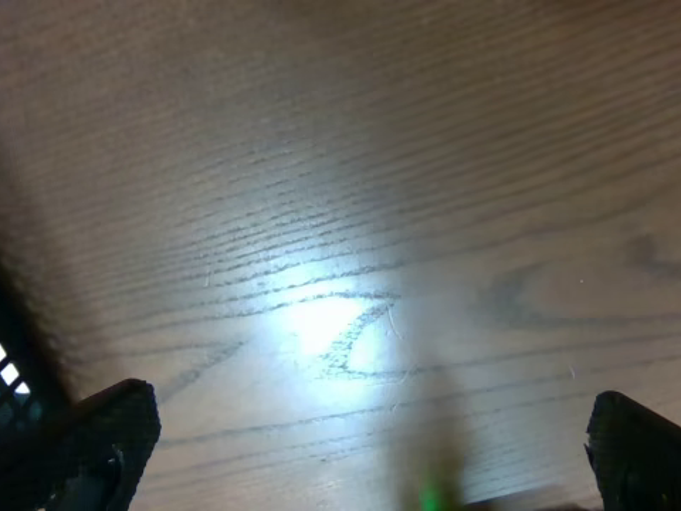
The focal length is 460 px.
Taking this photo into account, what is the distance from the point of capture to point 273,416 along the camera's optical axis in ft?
0.904

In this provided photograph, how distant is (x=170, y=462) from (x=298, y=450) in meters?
0.080

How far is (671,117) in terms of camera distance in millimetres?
198

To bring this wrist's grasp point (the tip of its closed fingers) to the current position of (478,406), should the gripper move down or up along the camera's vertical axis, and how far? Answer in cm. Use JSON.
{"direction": "down", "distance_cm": 5.5}

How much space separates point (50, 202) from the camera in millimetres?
226

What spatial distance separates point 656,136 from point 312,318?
189 mm

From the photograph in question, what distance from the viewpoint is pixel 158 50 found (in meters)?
0.197

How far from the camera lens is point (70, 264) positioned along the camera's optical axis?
0.785ft

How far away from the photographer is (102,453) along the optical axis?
0.268ft

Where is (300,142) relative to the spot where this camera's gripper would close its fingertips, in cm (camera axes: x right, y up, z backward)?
(-2.4, 8.6, -11.6)

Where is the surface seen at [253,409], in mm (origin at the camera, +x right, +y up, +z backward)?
(-51, -90, -274)

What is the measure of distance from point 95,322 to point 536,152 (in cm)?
24.1

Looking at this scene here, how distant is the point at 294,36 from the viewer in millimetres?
193

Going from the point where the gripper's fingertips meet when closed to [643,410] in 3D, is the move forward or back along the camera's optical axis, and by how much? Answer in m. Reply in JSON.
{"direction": "back", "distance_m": 0.018}

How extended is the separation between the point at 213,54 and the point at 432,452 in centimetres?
25.0

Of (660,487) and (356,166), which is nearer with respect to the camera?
(660,487)

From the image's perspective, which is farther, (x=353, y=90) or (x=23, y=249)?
(x=23, y=249)

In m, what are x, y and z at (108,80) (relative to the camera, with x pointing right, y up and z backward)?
(-0.099, 0.076, -0.203)

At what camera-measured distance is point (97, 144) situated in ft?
0.704

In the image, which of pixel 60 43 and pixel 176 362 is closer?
pixel 60 43

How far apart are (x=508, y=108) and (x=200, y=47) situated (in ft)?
0.445

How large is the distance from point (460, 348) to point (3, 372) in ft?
0.757

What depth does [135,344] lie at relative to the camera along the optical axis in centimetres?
25.8

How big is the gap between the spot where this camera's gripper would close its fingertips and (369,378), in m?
0.171

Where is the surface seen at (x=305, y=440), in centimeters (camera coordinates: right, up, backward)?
(-2.1, -11.3, -28.2)

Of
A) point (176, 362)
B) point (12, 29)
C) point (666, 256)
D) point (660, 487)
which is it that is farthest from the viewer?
point (176, 362)

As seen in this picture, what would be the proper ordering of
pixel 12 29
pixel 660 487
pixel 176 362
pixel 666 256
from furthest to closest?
pixel 176 362 → pixel 666 256 → pixel 12 29 → pixel 660 487
